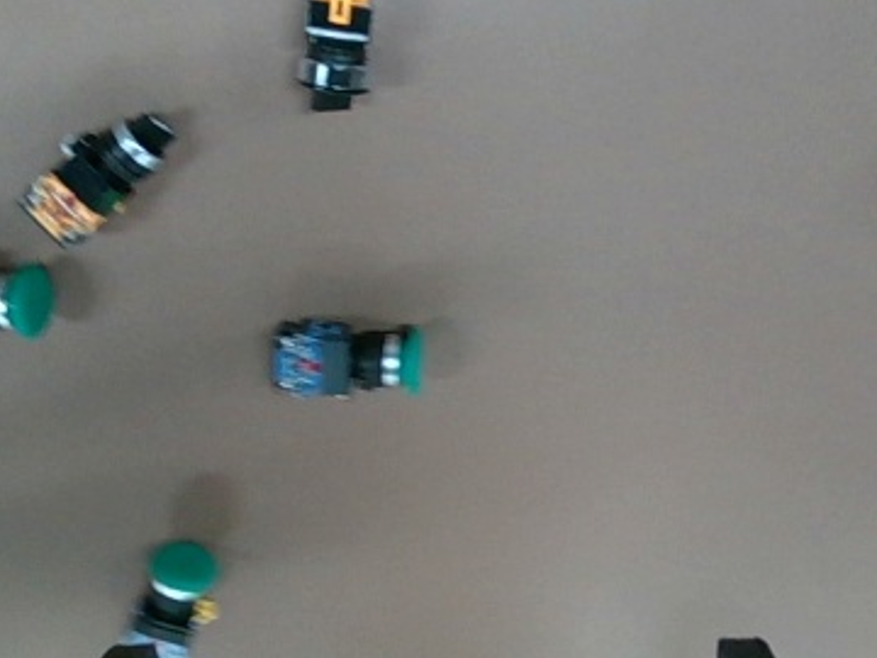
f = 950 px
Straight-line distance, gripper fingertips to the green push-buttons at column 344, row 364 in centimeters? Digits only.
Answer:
34.8
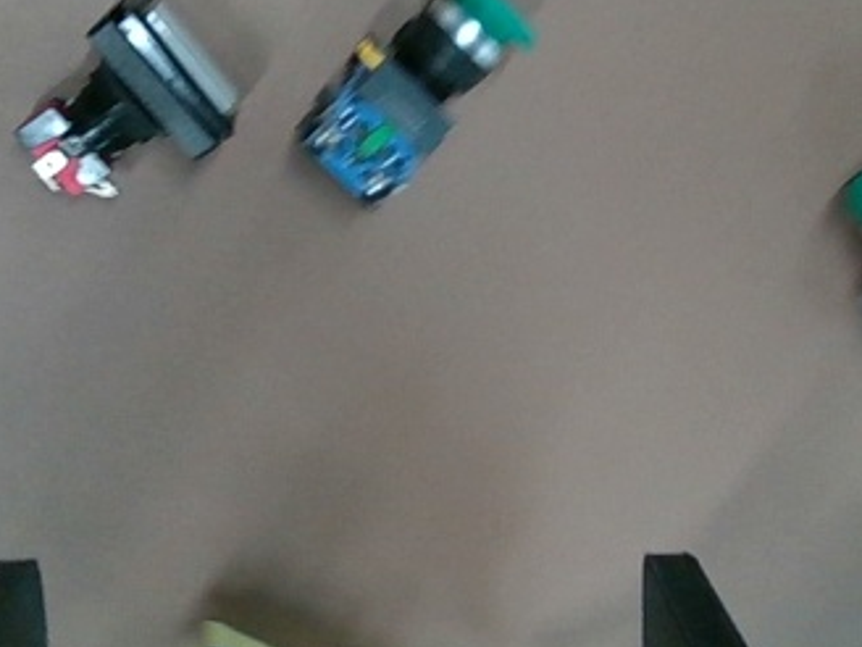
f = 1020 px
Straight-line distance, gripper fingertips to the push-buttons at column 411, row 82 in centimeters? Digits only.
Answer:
18.3
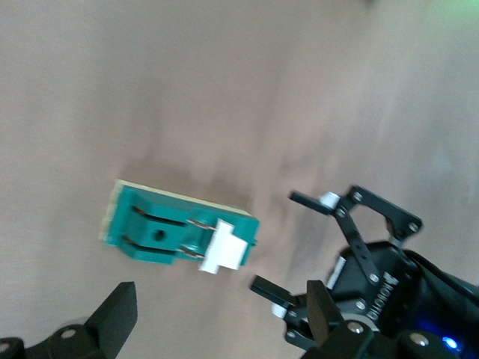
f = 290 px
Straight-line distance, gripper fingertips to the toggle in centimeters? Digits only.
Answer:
7.7
